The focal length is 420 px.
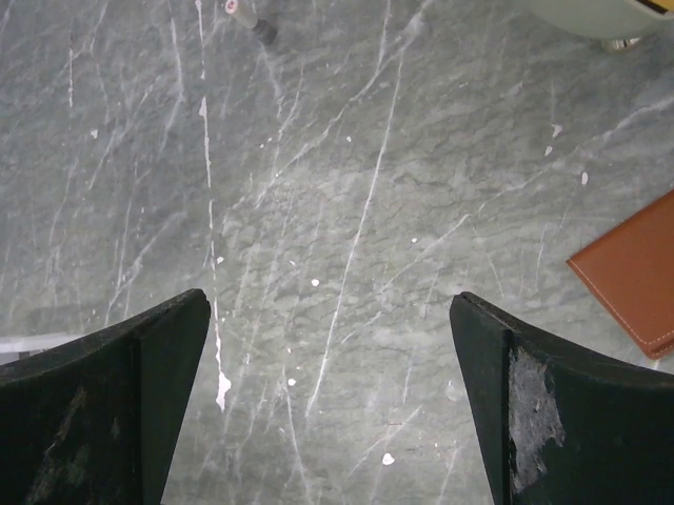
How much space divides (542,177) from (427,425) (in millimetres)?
209

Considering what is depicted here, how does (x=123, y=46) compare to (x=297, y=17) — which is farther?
(x=123, y=46)

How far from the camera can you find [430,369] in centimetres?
32.7

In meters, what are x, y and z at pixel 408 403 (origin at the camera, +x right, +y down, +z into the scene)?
(0.051, 0.124, 0.333)

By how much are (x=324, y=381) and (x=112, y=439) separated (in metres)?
0.29

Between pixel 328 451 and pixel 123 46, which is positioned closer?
pixel 328 451

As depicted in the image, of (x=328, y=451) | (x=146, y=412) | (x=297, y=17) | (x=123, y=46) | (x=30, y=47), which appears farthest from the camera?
(x=30, y=47)

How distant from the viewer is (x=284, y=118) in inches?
15.57

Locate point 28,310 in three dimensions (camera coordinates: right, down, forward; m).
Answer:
(-0.428, 0.083, 0.555)

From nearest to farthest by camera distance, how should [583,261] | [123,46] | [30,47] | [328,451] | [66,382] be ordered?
[66,382] → [583,261] → [328,451] → [123,46] → [30,47]

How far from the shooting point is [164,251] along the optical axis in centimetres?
45.4

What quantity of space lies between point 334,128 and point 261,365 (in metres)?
0.23

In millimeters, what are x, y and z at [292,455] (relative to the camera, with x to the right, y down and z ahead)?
(-48, 188, 376)

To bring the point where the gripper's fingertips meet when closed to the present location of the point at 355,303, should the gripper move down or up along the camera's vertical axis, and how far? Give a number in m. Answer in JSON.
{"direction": "down", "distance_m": 0.030}

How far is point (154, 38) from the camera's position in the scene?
0.48m

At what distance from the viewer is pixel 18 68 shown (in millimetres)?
590

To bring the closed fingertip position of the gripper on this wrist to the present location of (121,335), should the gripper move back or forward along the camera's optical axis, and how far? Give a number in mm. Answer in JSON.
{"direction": "back", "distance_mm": 47}

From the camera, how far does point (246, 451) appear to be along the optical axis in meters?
0.40

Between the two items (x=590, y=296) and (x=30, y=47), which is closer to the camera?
(x=590, y=296)

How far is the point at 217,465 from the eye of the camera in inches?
16.19

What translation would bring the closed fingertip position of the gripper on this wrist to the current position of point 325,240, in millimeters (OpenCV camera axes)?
(-14, -25, 222)

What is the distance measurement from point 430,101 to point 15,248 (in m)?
0.59

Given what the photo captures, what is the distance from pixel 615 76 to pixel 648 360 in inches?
7.61

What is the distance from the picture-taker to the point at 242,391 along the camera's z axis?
1.318 ft

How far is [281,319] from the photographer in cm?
38.6

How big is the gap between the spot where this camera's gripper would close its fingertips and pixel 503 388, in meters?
0.07

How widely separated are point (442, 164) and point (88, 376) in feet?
0.97
